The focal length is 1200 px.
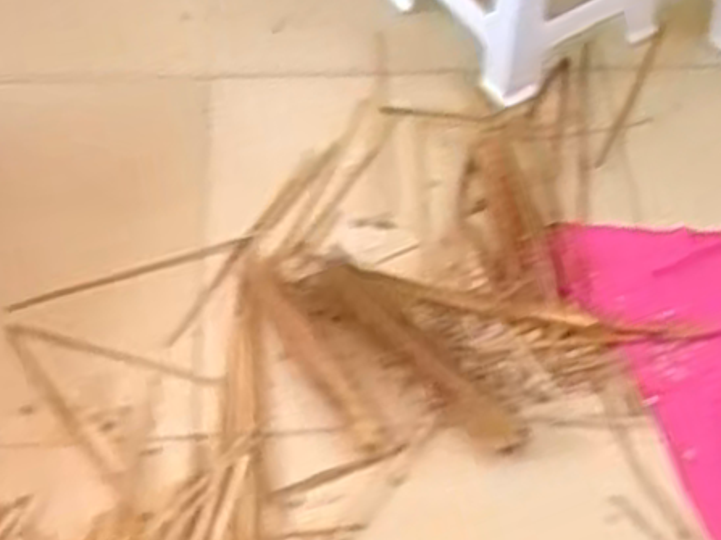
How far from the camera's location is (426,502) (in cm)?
138.3

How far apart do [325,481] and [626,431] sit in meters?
0.36

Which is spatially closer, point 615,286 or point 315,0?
point 615,286

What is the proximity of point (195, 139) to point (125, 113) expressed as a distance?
112 mm

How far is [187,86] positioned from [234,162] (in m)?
0.14

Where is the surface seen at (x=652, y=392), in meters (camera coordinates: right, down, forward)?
(0.359, 0.151, 1.464)

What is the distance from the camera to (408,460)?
1.41 meters

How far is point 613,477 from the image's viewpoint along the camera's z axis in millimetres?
1391

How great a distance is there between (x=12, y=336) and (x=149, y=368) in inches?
7.19

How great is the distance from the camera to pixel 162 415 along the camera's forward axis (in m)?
1.45

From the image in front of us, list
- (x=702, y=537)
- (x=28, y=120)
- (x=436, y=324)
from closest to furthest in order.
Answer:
(x=702, y=537)
(x=436, y=324)
(x=28, y=120)

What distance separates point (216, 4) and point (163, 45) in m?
0.11

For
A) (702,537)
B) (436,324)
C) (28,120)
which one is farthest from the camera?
(28,120)

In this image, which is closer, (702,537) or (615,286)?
(702,537)

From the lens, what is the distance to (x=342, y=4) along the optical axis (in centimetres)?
184.7

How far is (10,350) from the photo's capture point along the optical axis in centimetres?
150.8

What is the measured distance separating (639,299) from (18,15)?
42.70 inches

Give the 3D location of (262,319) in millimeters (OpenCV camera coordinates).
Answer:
(-123, 63, 1533)

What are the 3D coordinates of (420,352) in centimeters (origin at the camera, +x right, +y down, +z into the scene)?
(7.4, 10.1, 147.9)

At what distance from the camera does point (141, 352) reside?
1.50 meters

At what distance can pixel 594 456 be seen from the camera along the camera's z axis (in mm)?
1410

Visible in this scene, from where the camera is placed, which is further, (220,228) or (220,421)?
(220,228)

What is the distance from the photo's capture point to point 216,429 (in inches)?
56.83
